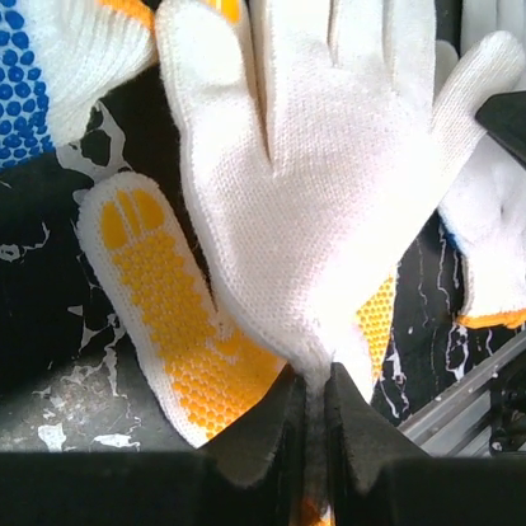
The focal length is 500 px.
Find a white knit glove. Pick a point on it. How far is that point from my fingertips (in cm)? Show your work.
Where the fingertips would meet: at (315, 372), depth ≈ 14.9 cm
White knit glove: at (318, 168), depth ≈ 15.3 cm
Forward = object depth − fingertip depth = 15.3 − 14.9 = 0.4 cm
Right of the fingertips ≈ 0.1 cm
Down from the fingertips ≈ -6.2 cm
Straight-line distance = √(forward² + right² + down²) = √(0.4² + 0.1² + (-6.2)²) = 6.2 cm
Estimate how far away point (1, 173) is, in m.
0.135
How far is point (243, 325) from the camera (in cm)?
12.9
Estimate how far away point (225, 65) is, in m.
0.146
